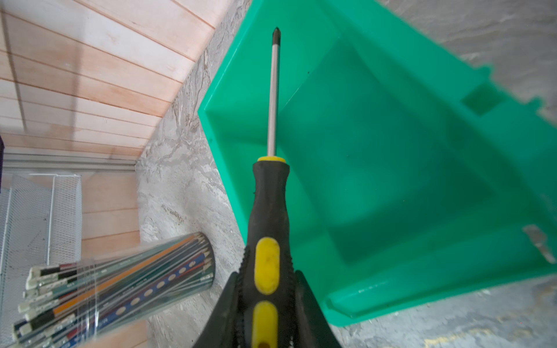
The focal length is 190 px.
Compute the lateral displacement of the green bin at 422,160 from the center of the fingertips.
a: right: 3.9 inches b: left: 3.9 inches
a
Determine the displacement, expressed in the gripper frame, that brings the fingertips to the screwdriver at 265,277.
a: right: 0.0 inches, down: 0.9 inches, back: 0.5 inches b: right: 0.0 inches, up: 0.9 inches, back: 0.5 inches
b
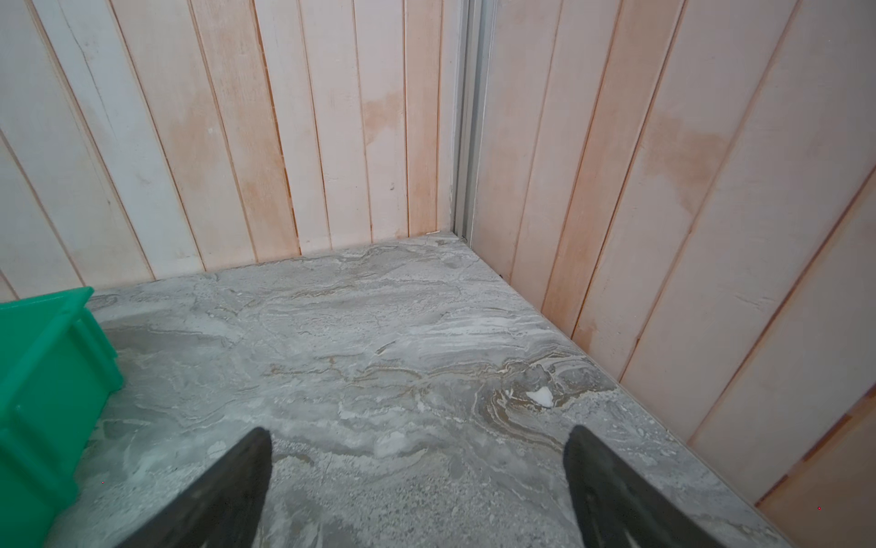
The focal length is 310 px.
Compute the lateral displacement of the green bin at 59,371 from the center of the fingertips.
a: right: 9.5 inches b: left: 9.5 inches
b
